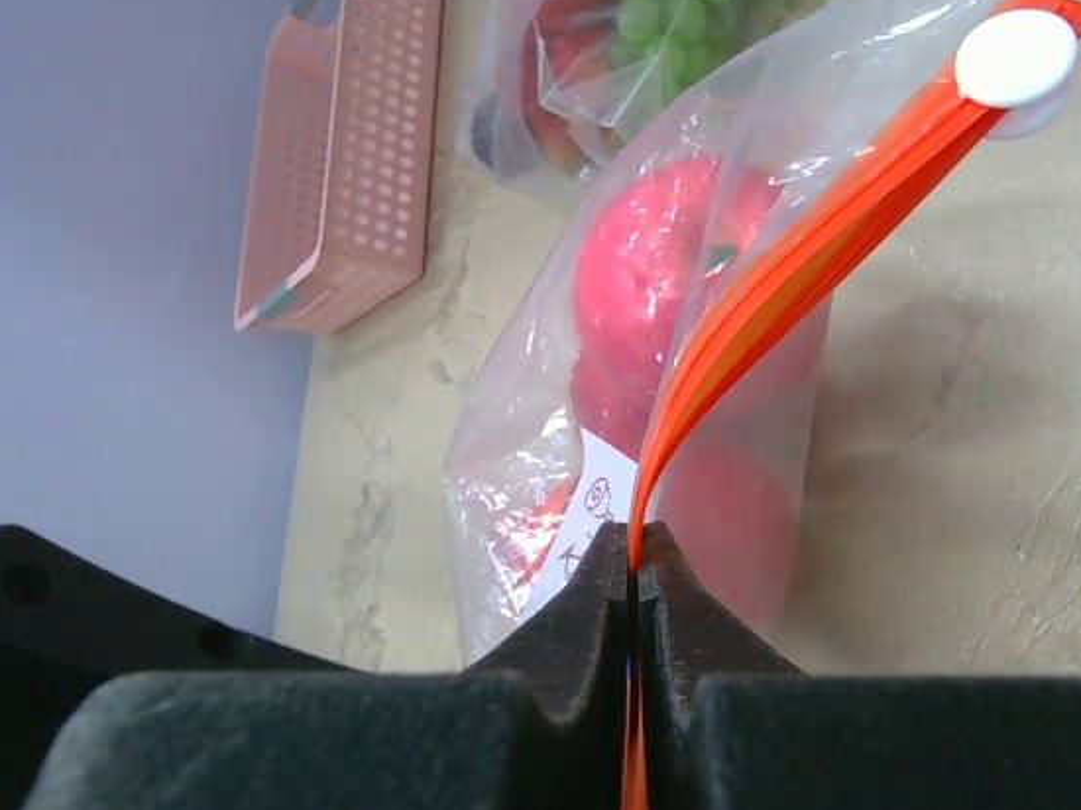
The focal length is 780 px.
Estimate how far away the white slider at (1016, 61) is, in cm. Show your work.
Actual span ≈ 1.7 cm
Edge pixels: (994, 17), (1047, 122)
Span in the image = sqrt((1047 - 994)^2 + (122 - 17)^2) = 118 px
Depth = focal length * actual span / span in the image = 780 * 1.7 / 118 = 11.2 cm
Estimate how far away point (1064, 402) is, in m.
0.235
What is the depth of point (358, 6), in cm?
57.3
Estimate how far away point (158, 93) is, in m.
0.713
